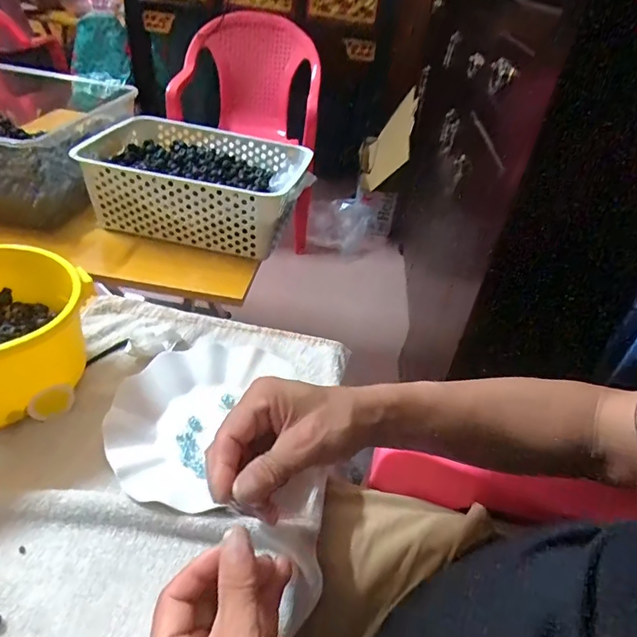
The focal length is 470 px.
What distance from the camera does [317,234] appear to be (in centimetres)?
155.1

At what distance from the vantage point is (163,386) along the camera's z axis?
0.469 m

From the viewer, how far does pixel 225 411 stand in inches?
18.15

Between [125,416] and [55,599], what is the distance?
0.147 metres

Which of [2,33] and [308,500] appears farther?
[2,33]

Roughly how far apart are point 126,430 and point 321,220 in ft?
3.836

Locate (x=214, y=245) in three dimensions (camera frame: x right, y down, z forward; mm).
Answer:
(-152, -107, 686)

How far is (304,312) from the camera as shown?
157.1 cm

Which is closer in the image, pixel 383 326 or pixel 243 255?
pixel 243 255

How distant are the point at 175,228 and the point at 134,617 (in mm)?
495

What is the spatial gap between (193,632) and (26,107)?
1957 millimetres

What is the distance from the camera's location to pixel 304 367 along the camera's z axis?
0.517 meters

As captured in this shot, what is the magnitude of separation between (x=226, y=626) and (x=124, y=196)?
1.877 ft

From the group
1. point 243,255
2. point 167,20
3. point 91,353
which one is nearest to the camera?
point 91,353

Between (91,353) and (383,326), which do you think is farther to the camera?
(383,326)

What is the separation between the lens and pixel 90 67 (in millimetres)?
1625

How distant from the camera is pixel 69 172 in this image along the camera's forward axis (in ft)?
2.323

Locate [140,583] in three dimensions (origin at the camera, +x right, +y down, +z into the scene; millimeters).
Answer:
(-129, 193, 342)

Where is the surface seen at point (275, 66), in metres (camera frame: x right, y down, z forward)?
(-0.140, -0.826, 1.537)

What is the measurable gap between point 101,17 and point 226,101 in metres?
0.464

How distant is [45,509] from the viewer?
362mm

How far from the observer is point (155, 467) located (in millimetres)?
399

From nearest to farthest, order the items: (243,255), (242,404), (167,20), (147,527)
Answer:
1. (242,404)
2. (147,527)
3. (243,255)
4. (167,20)
